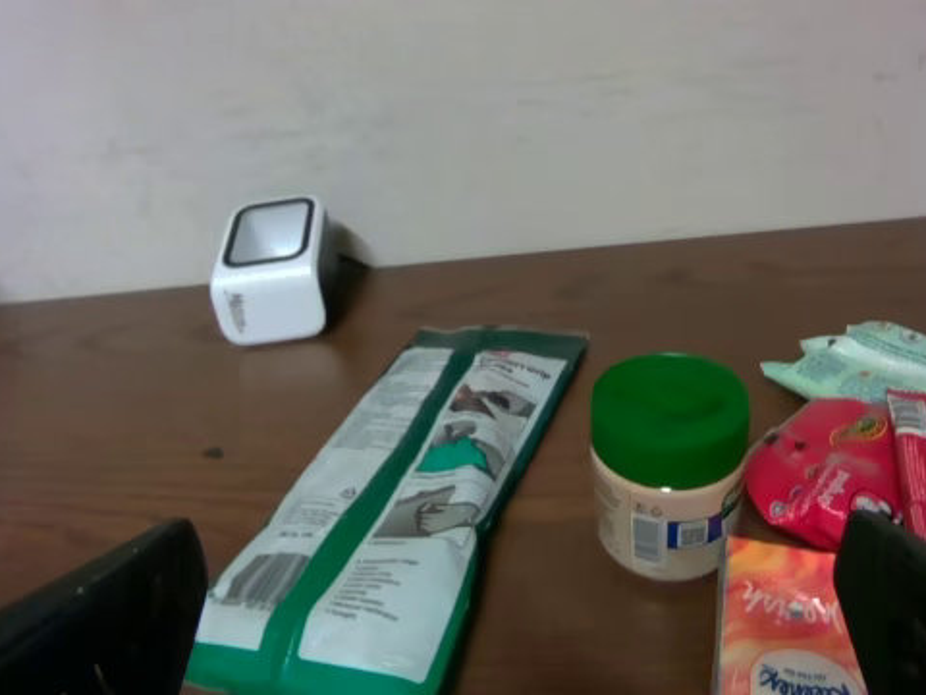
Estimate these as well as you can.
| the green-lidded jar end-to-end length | 4 in |
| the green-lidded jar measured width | 2 in |
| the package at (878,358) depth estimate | 14 in |
